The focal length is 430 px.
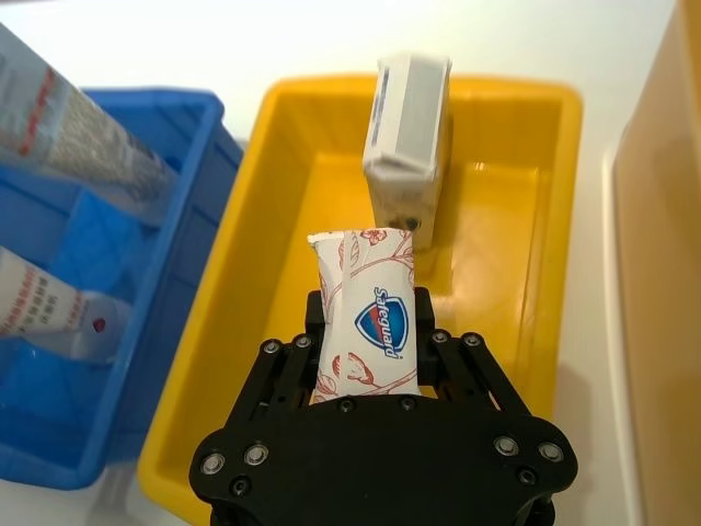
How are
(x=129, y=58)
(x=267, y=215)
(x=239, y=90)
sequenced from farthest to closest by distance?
(x=129, y=58) → (x=239, y=90) → (x=267, y=215)

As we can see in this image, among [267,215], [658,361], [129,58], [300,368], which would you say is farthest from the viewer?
[129,58]

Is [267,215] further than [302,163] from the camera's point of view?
No

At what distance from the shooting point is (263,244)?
0.274 metres

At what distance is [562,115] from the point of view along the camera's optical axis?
215 mm

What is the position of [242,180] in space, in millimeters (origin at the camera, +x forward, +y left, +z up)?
(256, 64, 49)

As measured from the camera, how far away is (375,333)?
15.0cm

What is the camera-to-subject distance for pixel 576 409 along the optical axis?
0.232 meters

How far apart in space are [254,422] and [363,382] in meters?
0.042

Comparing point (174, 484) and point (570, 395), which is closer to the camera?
point (174, 484)

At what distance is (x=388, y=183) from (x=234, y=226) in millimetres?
100

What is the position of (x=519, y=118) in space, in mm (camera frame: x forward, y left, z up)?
(238, -94, 80)

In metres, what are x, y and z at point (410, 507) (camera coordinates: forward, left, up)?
(0.094, -0.013, -0.054)

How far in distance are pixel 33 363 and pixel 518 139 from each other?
15.05 inches

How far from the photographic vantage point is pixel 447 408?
118 mm

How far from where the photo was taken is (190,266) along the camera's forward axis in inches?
10.91

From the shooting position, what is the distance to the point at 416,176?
0.187 metres

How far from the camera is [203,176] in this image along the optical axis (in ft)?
0.910

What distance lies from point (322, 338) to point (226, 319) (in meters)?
0.112

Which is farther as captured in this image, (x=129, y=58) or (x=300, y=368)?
(x=129, y=58)

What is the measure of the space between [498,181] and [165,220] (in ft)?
0.693

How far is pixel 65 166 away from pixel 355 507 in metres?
0.248

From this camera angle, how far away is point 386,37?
357 mm
